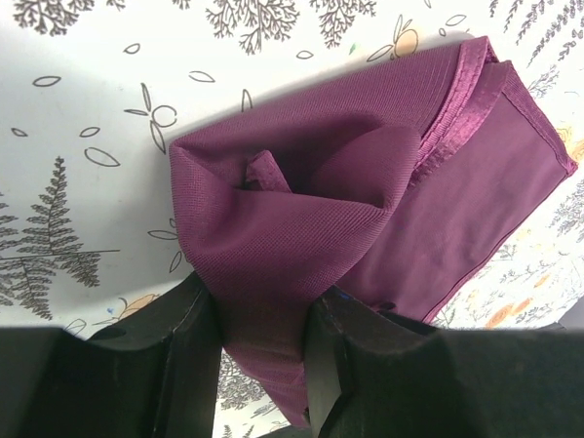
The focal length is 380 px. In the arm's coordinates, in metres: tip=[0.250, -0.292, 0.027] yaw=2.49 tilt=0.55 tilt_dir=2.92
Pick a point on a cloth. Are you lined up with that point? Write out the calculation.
Cloth: pixel (372, 181)
Spot straight below the gripper: (250, 250)
Error right in the image ≈ 0.028 m
Error up in the image ≈ 0.042 m
Image right, in the arm's axes = (cos(yaw), sin(yaw)) = (cos(2.49), sin(2.49)) = (-0.795, 0.606)
Image up, in the arm's axes = (-sin(yaw), cos(yaw)) = (-0.606, -0.795)
Move = error right × image right + error up × image up = 0.028 × (-0.795, 0.606) + 0.042 × (-0.606, -0.795) = (-0.048, -0.016) m
New position = tip + move = (0.250, -0.292) + (-0.048, -0.016) = (0.202, -0.308) m
Distance to move = √((-0.048)² + (-0.016)²) = 0.051 m
Lined up (within 0.02 m)? 0.051 ≥ 0.02, so no
